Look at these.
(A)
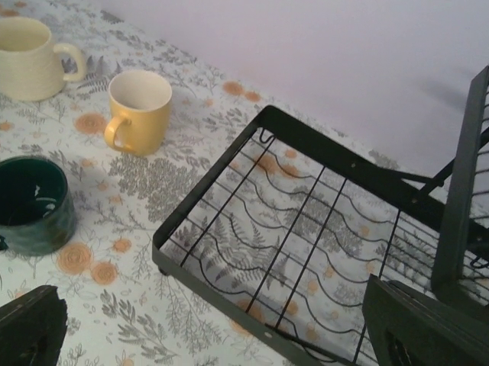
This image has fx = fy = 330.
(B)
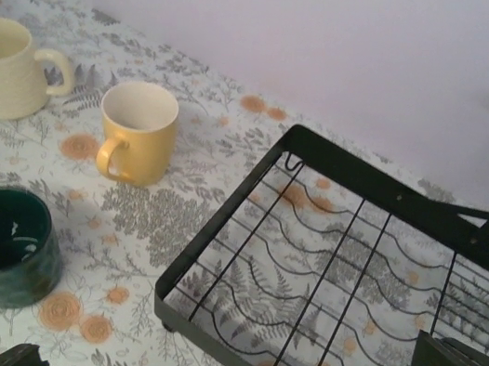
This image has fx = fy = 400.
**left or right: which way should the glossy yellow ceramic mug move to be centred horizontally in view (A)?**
right

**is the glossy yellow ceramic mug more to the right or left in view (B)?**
left

